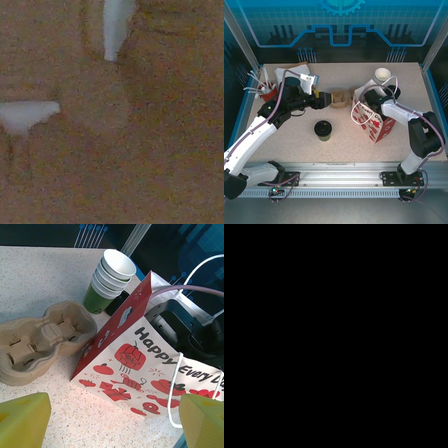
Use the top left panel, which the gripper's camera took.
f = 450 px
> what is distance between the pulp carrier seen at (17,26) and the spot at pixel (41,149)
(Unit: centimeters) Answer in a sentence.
Between the pulp carrier seen at (17,26) and the spot at pixel (41,149), the distance is 3.1 cm.
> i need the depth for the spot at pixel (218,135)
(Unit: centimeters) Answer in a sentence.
The spot at pixel (218,135) is at a depth of 9.4 cm.
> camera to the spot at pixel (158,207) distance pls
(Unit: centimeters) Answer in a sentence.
From the viewpoint of this photo, the spot at pixel (158,207) is 9.2 cm away.
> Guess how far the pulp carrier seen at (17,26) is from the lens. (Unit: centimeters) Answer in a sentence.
The z-distance from the camera to the pulp carrier seen at (17,26) is 10.9 cm.
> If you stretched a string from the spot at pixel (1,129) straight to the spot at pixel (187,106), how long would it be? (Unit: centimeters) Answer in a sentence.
The real-world distance between the spot at pixel (1,129) and the spot at pixel (187,106) is approximately 4.5 cm.
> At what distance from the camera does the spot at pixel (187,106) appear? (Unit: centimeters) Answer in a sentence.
The distance from the camera to the spot at pixel (187,106) is 10.0 cm.
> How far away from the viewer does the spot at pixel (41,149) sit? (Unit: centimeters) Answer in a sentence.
The camera depth at the spot at pixel (41,149) is 10.6 cm.
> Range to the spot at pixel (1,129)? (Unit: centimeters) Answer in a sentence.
The spot at pixel (1,129) appears at a camera distance of 11.0 cm.
